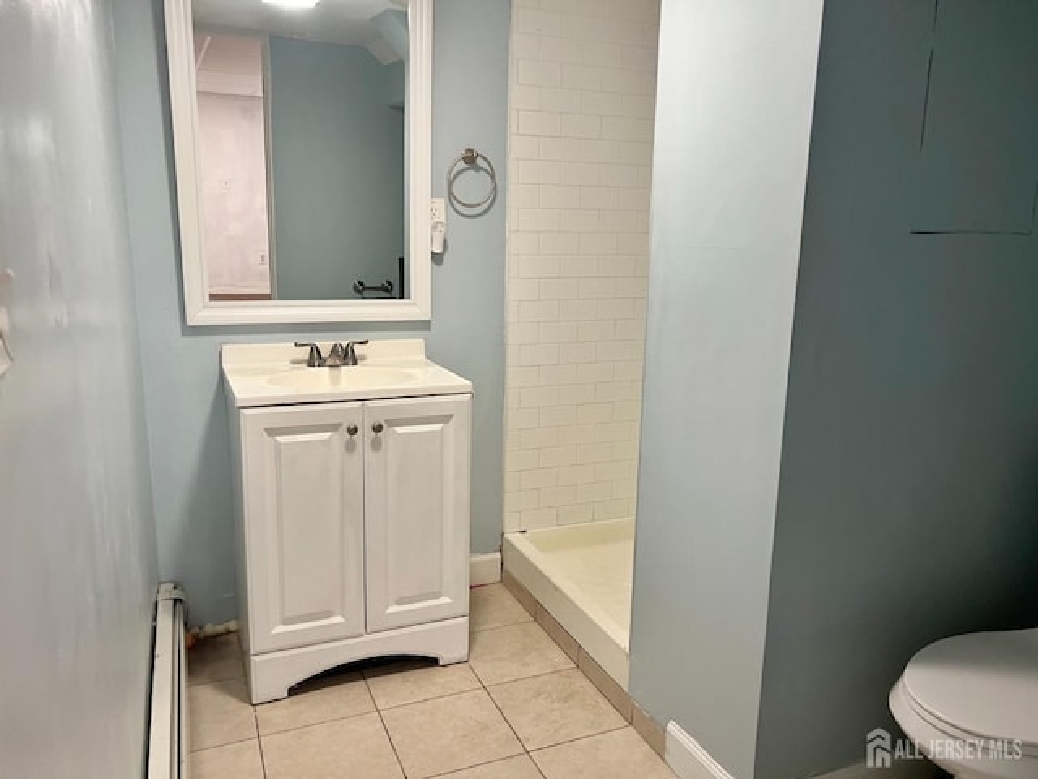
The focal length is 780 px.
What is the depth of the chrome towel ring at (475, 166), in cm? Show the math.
Edges: (470, 147), (470, 215)
Actual size: about 24.0 cm
Size in the image = 215 - 147 = 68 px
Distance = focal length * actual size / size in the image = 780 * 24.0 / 68 = 275.3 cm
